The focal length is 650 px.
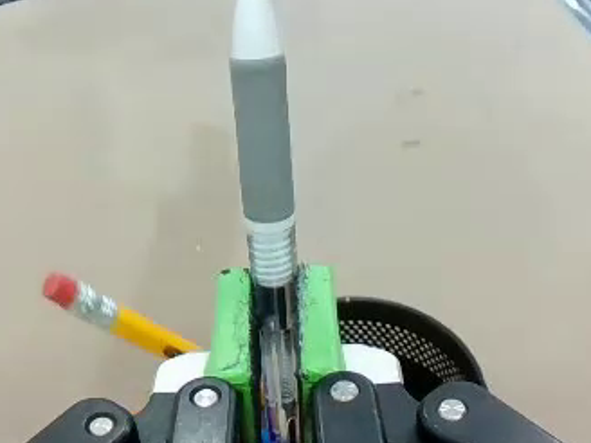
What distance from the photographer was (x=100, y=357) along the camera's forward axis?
32.1 cm

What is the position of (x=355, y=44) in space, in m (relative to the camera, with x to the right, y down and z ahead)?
(0.050, -0.143, 0.512)

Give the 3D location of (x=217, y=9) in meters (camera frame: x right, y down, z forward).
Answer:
(-0.073, -0.197, 0.584)

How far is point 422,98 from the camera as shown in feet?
1.474

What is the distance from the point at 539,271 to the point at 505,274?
0.019 metres

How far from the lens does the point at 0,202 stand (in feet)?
1.365

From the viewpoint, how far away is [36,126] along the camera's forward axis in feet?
1.567

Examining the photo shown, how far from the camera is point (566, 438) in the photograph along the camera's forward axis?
0.861 feet

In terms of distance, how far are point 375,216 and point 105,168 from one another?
18.7cm

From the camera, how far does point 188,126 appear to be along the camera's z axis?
1.488ft

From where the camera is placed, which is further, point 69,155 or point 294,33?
point 294,33

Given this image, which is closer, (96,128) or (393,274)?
(393,274)

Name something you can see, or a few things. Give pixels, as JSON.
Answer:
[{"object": "silvery-grey pen", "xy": [263, 125]}]

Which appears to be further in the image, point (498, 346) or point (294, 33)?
point (294, 33)

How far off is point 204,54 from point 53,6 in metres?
0.238

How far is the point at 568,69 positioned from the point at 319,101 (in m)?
0.194

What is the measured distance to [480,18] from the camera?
52.3 cm

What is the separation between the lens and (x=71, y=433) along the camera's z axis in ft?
0.300
